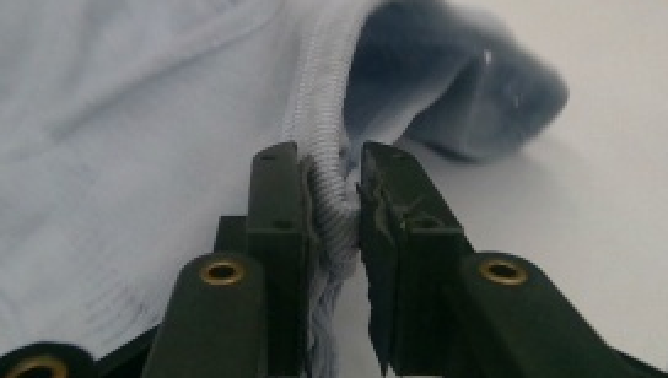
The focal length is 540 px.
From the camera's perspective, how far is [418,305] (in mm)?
79

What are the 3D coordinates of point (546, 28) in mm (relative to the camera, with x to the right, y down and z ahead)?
(123, -94, 317)

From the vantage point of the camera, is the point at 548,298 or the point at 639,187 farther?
the point at 639,187

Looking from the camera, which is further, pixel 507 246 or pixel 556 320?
pixel 507 246

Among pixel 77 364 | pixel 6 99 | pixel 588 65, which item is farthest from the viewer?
pixel 588 65

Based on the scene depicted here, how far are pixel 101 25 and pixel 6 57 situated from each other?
0.141ft

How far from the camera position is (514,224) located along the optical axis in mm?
221

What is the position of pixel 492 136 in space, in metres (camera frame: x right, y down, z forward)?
(0.067, -0.023, 0.235)

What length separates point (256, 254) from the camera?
77 mm

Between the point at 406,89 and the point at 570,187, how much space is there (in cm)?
9.3

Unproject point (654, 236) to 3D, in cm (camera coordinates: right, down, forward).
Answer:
(12.7, 1.8, 22.6)

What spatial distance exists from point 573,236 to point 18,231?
0.21 metres

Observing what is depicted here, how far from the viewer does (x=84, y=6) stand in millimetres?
233

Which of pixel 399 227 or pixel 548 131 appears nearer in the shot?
pixel 399 227

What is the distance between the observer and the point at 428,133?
23.2 cm

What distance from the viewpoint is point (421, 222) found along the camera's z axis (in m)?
0.08

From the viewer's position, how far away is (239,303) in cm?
6.4

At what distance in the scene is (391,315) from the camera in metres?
0.08

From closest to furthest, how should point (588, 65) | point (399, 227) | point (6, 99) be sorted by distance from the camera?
point (399, 227), point (6, 99), point (588, 65)

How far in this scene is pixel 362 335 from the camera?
0.18 m

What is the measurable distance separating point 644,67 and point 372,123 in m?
0.20

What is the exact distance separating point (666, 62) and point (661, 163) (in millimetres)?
88

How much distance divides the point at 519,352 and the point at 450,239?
2.1 cm
